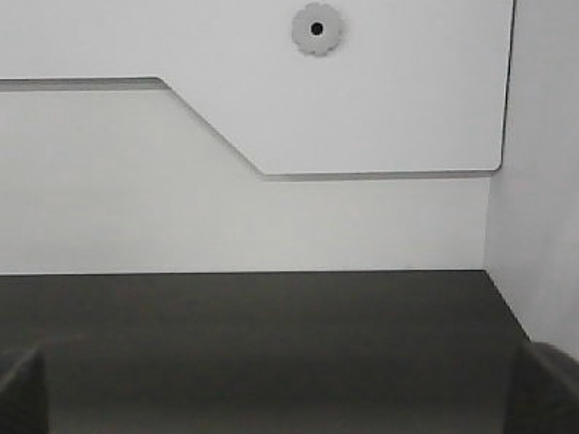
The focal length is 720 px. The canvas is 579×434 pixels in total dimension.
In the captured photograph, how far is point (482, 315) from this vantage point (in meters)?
0.762

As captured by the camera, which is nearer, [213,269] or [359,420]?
[359,420]

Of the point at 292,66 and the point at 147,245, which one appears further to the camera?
the point at 147,245

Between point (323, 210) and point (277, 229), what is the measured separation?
0.060 metres

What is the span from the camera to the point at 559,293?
2.086 ft

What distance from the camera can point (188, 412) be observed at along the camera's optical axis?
0.605 metres

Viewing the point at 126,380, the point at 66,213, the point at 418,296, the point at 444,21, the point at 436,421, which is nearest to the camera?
the point at 436,421

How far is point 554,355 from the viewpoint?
0.114 meters

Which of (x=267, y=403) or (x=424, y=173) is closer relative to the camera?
(x=267, y=403)

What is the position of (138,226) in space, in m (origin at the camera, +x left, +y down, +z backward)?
(0.182, 0.012, -0.873)

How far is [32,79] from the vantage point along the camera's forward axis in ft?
2.609

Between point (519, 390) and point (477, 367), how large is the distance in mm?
574

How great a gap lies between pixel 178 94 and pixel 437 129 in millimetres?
285

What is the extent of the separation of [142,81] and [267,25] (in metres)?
0.156

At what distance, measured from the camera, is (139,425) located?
23.14 inches

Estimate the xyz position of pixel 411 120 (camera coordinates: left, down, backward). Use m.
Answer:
(-0.132, -0.105, -0.793)

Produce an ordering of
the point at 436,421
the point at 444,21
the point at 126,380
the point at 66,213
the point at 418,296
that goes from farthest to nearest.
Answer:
1. the point at 66,213
2. the point at 418,296
3. the point at 444,21
4. the point at 126,380
5. the point at 436,421

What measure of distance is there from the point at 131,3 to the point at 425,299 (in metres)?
0.447

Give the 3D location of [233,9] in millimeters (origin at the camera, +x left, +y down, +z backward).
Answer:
(58, -216, -754)

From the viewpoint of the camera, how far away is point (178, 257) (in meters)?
0.887

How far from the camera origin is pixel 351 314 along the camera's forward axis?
773 millimetres

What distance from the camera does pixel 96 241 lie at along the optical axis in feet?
2.890

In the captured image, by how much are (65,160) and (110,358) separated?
0.879ft
